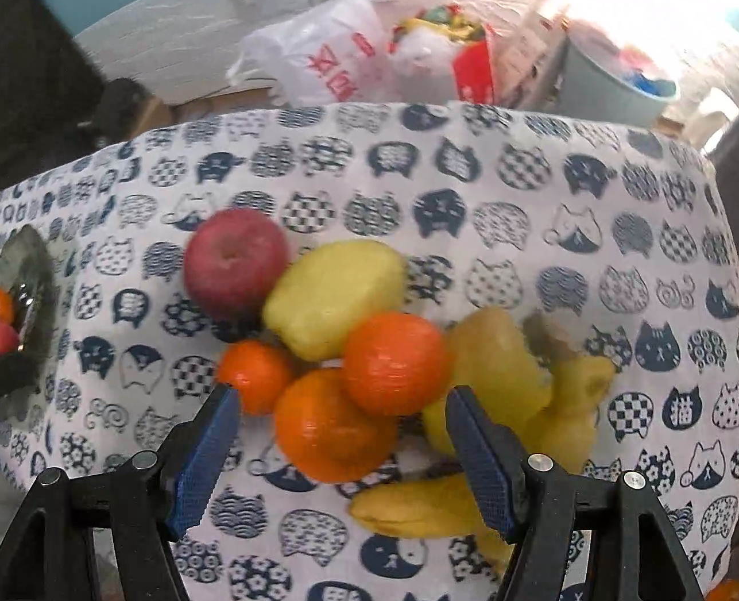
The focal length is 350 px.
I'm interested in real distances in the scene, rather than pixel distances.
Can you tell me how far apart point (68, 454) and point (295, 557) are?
0.679ft

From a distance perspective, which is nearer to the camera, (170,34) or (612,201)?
(612,201)

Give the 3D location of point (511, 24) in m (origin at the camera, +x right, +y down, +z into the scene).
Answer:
(0.312, -0.573, 0.530)

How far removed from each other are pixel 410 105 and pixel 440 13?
45.3 cm

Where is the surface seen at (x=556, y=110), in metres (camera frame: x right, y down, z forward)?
(0.402, -0.398, 0.596)

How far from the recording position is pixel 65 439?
19.5 centimetres

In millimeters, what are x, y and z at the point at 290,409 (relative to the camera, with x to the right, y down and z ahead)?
(-39, 55, 170)

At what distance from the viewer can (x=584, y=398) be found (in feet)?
0.55

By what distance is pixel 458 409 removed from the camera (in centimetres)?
10.3

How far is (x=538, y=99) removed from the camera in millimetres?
581

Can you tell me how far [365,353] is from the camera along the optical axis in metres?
0.15

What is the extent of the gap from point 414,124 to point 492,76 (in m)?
0.43

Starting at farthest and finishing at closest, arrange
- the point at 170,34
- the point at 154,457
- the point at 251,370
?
the point at 170,34
the point at 251,370
the point at 154,457

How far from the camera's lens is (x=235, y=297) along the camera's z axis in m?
0.19

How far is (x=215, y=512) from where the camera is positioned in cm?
18.6

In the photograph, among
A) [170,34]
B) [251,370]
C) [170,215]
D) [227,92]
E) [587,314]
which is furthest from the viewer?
[227,92]

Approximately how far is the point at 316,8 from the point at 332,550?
0.79 metres

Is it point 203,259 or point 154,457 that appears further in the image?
point 203,259

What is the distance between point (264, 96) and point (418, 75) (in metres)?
0.51

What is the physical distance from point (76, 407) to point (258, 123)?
0.29 m

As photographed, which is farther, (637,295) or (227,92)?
(227,92)

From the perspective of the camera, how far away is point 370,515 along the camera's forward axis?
6.42 inches

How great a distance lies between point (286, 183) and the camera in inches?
10.19
